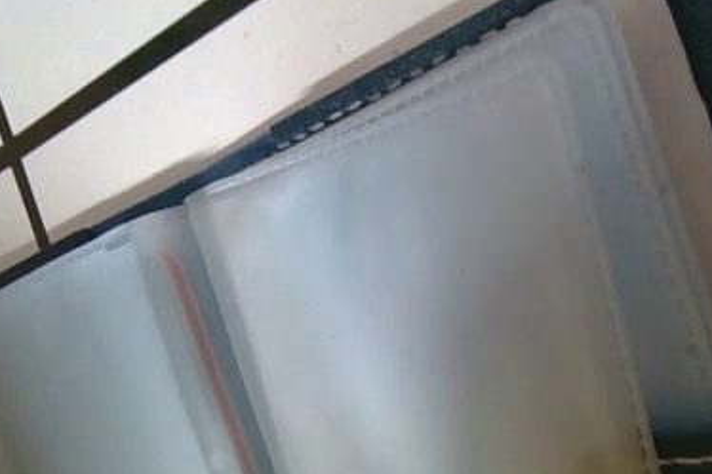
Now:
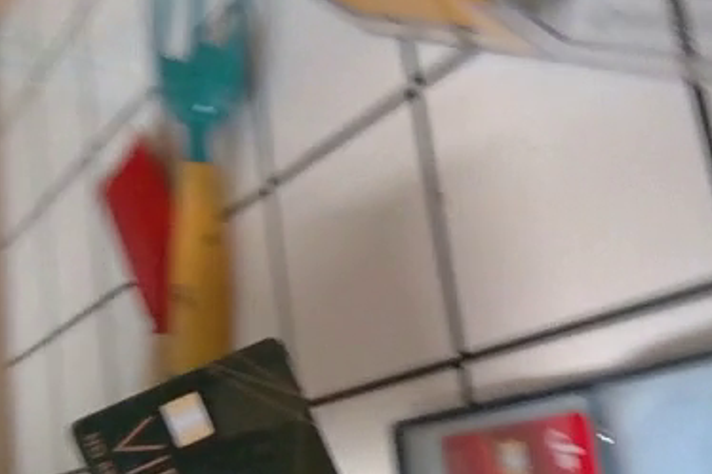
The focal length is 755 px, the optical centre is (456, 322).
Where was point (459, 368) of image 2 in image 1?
[16, 166]
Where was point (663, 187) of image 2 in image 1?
out of view
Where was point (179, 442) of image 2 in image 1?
out of view
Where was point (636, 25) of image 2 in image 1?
out of view
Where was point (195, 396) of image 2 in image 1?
out of view
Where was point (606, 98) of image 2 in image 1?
out of view
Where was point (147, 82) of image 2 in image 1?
out of view
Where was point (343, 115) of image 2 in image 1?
out of view
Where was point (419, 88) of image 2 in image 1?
out of view
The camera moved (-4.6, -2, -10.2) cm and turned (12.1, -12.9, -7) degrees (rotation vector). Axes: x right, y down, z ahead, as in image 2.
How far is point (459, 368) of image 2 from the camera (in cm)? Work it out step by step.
Same point in image 1: (16, 166)
Lens distortion: small
With the camera's turn undone = (16, 166) rotated by (-12.1, 12.9, 7) degrees = (238, 298)
Shift in x = 238 − 459 = -221 px
Pixels from centre = 238 − 456 = -218 px
Depth = (focal length × move right − pixels from centre × move ahead) / shift = (755 × (-4.6) − (-218) × (-10.2)) / (-221) = (-3473 − 2223.6) / (-221) = -5696.6 / (-221) = 25.8 cm
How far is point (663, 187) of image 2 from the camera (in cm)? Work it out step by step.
Same point in image 1: out of view, so can't triangulate
Depth by eye ≈ 20.1 cm
